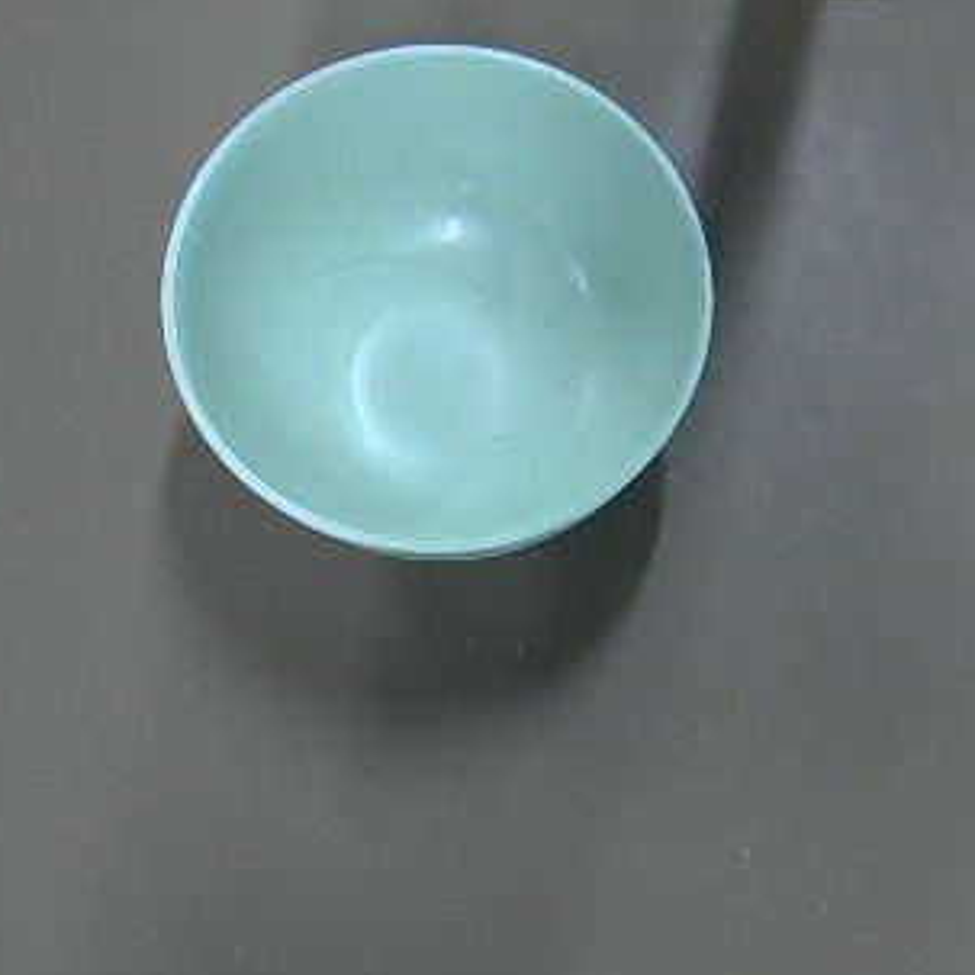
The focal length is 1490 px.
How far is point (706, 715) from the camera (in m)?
0.40
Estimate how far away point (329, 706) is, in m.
0.40
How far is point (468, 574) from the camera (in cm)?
40.8
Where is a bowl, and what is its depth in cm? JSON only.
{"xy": [436, 271], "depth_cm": 41.9}
